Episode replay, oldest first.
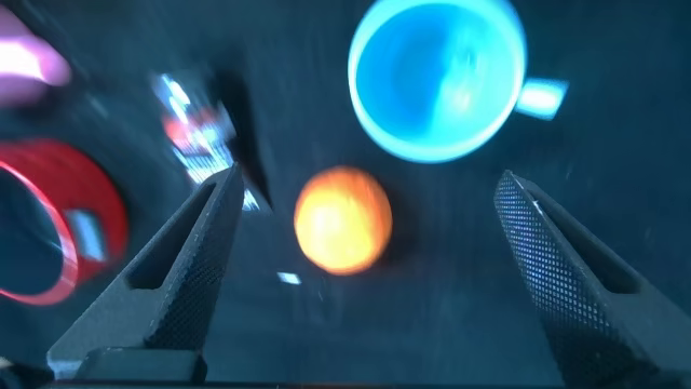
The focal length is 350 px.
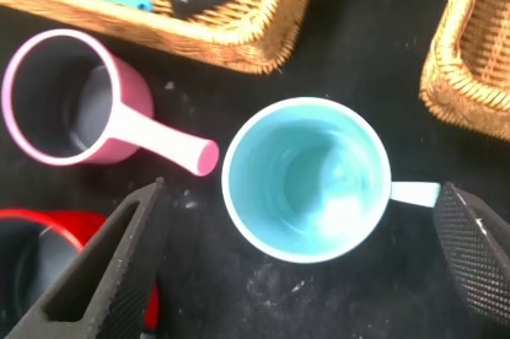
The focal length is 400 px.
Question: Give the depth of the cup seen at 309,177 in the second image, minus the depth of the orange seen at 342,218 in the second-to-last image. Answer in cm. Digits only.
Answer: 4.7

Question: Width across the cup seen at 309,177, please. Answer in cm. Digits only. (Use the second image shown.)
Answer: 7.9

